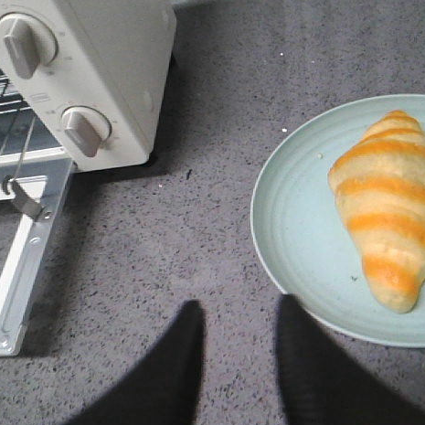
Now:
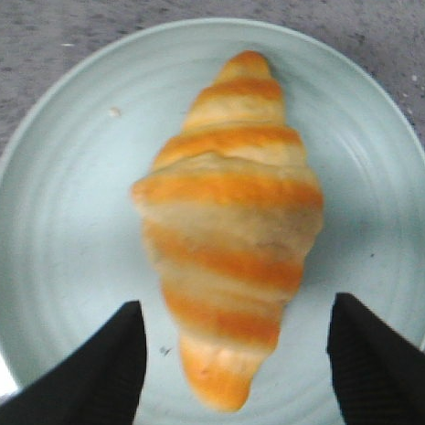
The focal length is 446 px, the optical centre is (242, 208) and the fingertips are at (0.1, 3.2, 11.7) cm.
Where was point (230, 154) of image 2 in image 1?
[383, 138]
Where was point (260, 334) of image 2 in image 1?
[415, 232]
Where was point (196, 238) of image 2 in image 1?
[364, 175]
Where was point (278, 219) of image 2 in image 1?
[416, 161]
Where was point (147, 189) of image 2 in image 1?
[335, 164]
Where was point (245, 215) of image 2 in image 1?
[393, 158]
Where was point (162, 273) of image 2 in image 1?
[346, 209]
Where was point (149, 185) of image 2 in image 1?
[336, 162]
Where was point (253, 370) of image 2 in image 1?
[416, 268]
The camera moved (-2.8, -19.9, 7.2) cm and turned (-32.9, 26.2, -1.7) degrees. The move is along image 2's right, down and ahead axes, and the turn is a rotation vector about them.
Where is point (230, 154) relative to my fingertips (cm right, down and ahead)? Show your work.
In image 1: (383, 138)
Lens distortion: small
Corrected for the turn = (383, 138) rotated by (32.9, -26.2, 1.7) degrees = (186, -181)
Disparity in y = -181 - 154 = -335 px
Pixels from centre = -181 - 208 = -389 px
Depth = (focal length × move down - pixels from centre × move ahead) / disparity = (446 × (-19.9) - (-389) × 7.2) / (-335) = (-8875.4 - (-2800.8)) / (-335) = -6074.6 / (-335) = 18.1 cm
Right of the camera = (x - centre x) × depth / focal length = (230 - 242) × 18.1 / 446 = -0.5 cm
Down from the camera = (y - centre y) × depth / focal length = (154 - 208) × 18.1 / 446 = -2.2 cm
Offset = (right, down, depth) - fingertips = (-0.5, -2.2, 18.1) - (0.1, 3.2, 11.7) = (-0.6, -5.4, 6.4) cm
Would the fingertips close on that exact spot? no
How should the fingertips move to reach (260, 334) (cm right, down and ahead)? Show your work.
In image 1: (415, 232)
Lens distortion: small
Corrected for the turn = (415, 232) rotated by (32.9, -26.2, 1.7) degrees = (209, -42)
Disparity in y = -42 - 334 = -376 px
Pixels from centre = -42 - 208 = -250 px
Depth = (focal length × move down - pixels from centre × move ahead) / disparity = (446 × (-19.9) - (-250) × 7.2) / (-376) = (-8875.4 - (-1800)) / (-376) = -7075.4 / (-376) = 18.8 cm
Right of the camera = (x - centre x) × depth / focal length = (260 - 242) × 18.8 / 446 = 0.8 cm
Down from the camera = (y - centre y) × depth / focal length = (334 - 208) × 18.8 / 446 = 5.3 cm
Offset = (right, down, depth) - fingertips = (0.8, 5.3, 18.8) - (0.1, 3.2, 11.7) = (0.7, 2.1, 7.1) cm
Would the fingertips close on that exact spot? no
